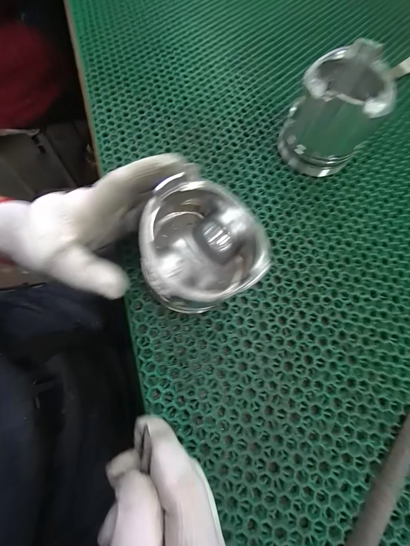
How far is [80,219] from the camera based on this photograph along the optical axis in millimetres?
168

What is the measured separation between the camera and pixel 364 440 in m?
0.202

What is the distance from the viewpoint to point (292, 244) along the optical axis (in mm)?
256

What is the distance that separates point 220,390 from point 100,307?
0.264 m

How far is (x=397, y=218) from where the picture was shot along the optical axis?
0.272 meters

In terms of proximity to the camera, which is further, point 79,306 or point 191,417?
point 79,306

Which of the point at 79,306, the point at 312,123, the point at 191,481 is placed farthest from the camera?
the point at 79,306

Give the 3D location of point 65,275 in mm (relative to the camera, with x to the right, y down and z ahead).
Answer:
(-100, 2, 163)

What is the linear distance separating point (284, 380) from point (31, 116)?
895 millimetres

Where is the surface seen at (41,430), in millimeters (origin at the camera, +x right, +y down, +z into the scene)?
(-156, 150, 217)

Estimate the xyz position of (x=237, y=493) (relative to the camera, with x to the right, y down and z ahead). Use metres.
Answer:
(0.027, 0.181, 0.188)

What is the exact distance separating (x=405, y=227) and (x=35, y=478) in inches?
17.62

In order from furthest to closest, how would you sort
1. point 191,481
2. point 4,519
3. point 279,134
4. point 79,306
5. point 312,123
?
point 79,306 → point 279,134 → point 312,123 → point 4,519 → point 191,481

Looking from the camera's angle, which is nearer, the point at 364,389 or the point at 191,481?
the point at 191,481

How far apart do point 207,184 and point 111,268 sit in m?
0.097

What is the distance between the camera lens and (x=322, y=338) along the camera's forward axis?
226 millimetres

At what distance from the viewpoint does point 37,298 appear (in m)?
0.358

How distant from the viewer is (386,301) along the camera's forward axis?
0.240 meters

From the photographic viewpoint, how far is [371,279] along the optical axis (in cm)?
24.7

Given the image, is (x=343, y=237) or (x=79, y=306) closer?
(x=343, y=237)

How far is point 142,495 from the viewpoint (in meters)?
0.115

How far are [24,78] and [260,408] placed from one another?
78.5 cm

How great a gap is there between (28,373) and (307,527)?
0.924ft
